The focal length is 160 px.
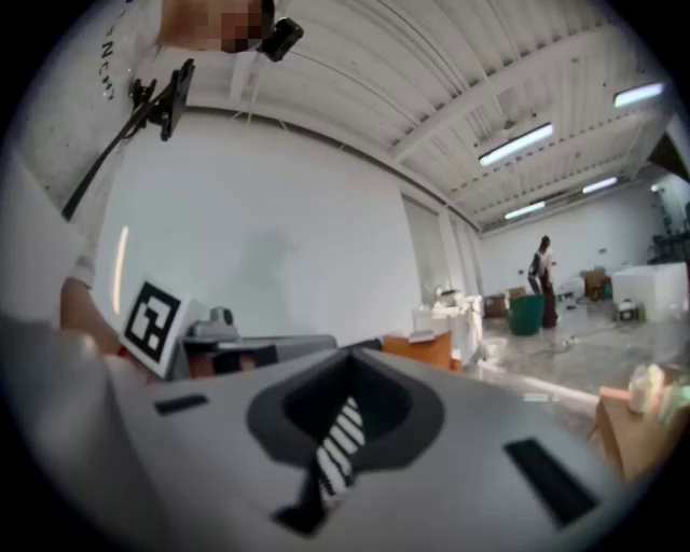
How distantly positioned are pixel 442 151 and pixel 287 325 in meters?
2.888

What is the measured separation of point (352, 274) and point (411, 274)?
855mm

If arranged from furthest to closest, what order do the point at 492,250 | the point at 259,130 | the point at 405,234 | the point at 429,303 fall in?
1. the point at 492,250
2. the point at 429,303
3. the point at 405,234
4. the point at 259,130

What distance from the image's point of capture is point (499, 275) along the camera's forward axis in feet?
12.232

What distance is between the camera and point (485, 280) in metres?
3.990

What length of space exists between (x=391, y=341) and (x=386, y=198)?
5.291 feet

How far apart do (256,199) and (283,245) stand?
0.396 m

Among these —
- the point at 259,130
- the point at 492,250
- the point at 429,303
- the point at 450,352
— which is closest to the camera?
the point at 450,352

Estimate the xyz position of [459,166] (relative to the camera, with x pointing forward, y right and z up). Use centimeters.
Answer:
(216.7, 187.3, 175.1)

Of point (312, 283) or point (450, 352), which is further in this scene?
point (312, 283)

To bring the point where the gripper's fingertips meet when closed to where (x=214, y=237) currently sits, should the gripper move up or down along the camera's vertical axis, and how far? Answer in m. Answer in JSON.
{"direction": "up", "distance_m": 0.251}

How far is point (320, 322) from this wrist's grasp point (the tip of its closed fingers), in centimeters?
107.0

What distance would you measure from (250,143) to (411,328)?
2.364 m

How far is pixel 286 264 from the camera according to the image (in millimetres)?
1061

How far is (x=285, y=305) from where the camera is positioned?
998 millimetres

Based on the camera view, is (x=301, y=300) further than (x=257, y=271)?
Yes

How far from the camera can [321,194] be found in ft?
4.446

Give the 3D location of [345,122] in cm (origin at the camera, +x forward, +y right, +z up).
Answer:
(145.8, -4.3, 166.1)

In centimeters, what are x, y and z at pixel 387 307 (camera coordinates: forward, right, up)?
(150.2, 36.5, -36.3)

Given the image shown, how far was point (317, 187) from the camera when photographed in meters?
1.349

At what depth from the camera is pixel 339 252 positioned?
1324mm

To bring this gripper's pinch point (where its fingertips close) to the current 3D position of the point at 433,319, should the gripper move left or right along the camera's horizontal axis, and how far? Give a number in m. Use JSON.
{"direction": "right", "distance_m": 0.863}

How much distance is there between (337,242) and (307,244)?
27.0 cm

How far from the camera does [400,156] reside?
1802 millimetres

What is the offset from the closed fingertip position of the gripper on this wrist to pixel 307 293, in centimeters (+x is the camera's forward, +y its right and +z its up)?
(99.6, -28.1, -11.4)

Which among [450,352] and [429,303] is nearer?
[450,352]

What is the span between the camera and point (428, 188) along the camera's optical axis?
2523 millimetres
